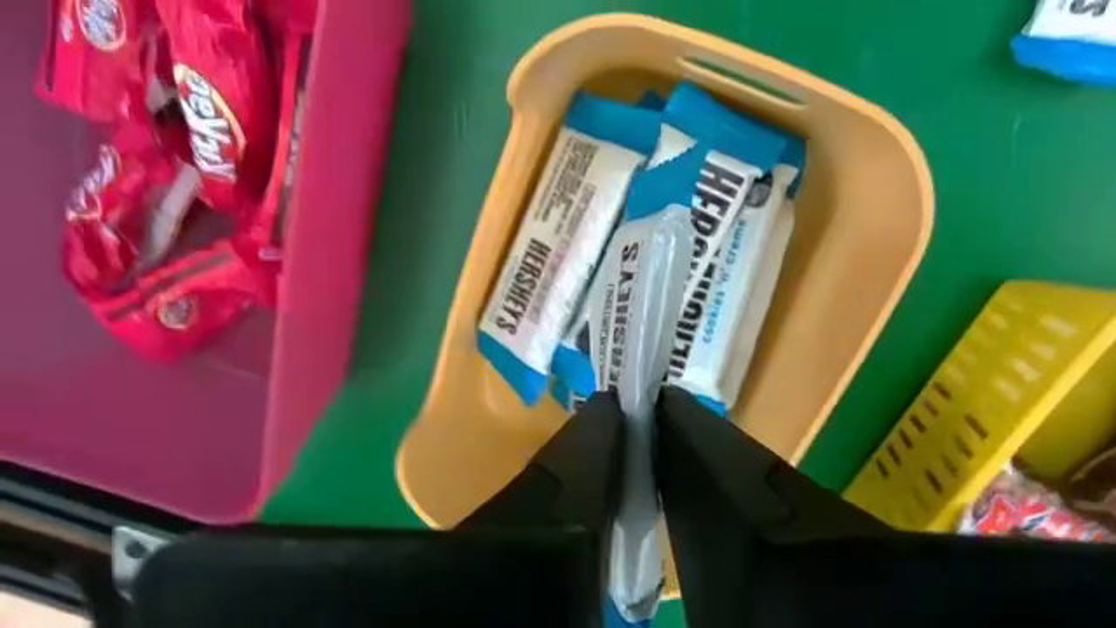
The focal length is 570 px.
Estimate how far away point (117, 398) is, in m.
0.200
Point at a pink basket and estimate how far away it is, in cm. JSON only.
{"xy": [180, 436], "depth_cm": 19.5}
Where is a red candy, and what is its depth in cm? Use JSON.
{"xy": [222, 72], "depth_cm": 15.6}
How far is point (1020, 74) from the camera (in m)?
0.167
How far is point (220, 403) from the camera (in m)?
0.215
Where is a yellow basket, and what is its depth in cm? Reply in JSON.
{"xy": [1017, 398], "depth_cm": 15.1}
